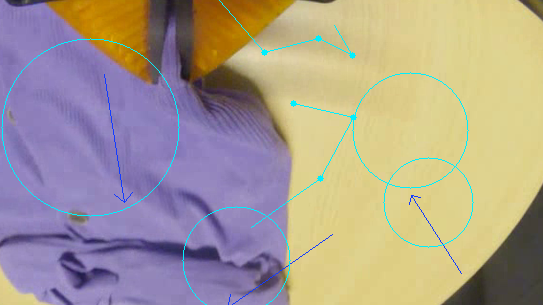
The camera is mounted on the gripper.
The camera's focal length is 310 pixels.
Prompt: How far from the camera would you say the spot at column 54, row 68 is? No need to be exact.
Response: 19cm

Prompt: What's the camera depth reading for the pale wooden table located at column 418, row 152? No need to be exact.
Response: 28cm

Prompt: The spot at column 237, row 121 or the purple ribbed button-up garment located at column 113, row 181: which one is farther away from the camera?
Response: the purple ribbed button-up garment located at column 113, row 181

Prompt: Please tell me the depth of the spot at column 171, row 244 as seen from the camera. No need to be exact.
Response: 32cm

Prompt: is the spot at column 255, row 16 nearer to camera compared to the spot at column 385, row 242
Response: yes

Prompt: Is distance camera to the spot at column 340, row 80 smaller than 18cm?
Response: no

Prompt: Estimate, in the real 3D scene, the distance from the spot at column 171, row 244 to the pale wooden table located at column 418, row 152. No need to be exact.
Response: 29cm

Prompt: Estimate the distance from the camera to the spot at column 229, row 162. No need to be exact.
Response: 26cm

